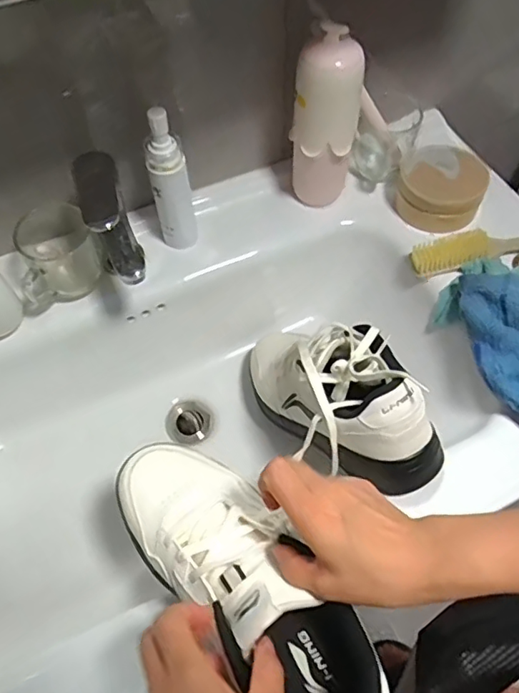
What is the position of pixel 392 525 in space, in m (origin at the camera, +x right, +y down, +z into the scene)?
(0.086, 0.115, 0.352)

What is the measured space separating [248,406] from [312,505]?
349mm

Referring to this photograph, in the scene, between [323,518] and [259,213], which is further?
[259,213]

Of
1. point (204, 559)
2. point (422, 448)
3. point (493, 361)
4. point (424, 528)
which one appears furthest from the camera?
point (493, 361)

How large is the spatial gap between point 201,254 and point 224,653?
1.510 ft

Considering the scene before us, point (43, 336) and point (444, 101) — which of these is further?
point (444, 101)

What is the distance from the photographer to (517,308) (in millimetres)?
555

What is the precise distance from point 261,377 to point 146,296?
0.553 feet

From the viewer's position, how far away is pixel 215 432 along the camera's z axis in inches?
27.39

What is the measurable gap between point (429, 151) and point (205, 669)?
623 millimetres

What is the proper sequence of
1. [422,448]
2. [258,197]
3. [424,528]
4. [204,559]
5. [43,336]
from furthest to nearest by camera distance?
[258,197] > [43,336] > [422,448] > [204,559] > [424,528]

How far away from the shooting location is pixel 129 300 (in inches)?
25.47

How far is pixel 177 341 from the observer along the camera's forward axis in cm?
68.4

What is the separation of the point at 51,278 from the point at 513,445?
538 mm

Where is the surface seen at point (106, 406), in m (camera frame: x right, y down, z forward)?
(-0.185, 0.073, 0.661)

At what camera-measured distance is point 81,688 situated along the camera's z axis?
1.467 feet

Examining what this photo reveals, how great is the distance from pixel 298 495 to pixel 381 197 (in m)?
0.483

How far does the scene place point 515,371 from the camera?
1.785ft

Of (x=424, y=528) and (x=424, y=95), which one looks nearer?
(x=424, y=528)

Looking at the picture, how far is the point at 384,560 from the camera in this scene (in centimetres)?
33.4

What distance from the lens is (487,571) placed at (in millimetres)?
315

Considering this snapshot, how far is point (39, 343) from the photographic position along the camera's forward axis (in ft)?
2.069

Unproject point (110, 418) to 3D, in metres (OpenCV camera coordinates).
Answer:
(-0.180, 0.087, 0.660)
